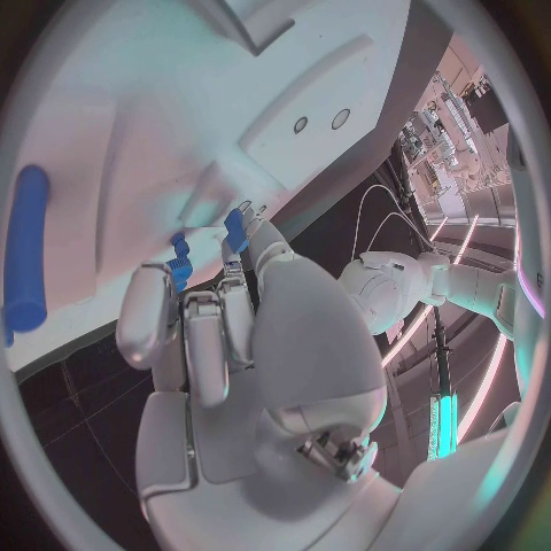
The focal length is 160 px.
- estimated depth of pixel (398,363): 231.9 cm
- viewer distance to pixel (185,232): 13.3 cm
- viewer distance to pixel (390,364): 231.9 cm
- lens-to-pixel (250,191) distance: 14.3 cm
